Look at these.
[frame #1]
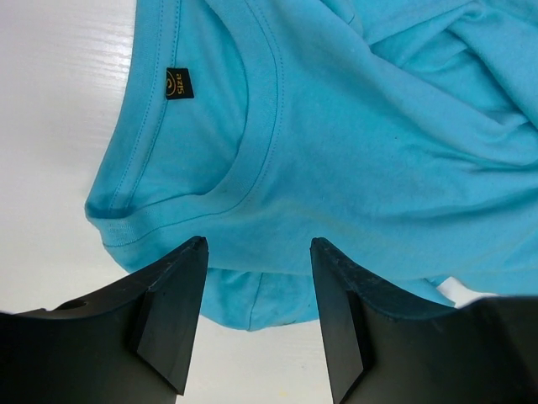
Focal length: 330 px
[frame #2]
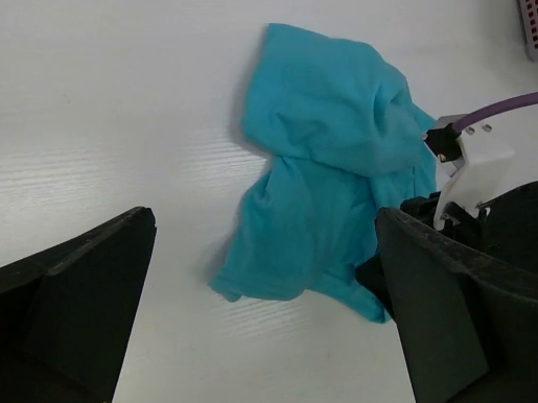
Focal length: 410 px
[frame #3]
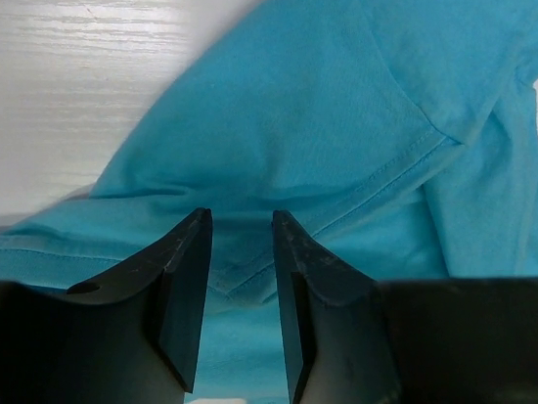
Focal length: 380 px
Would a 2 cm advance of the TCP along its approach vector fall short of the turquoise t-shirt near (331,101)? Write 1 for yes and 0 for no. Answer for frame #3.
1

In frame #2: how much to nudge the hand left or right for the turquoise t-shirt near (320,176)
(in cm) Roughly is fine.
Approximately 4 cm to the right.

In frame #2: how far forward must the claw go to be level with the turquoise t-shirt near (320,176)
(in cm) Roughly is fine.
16 cm or so.

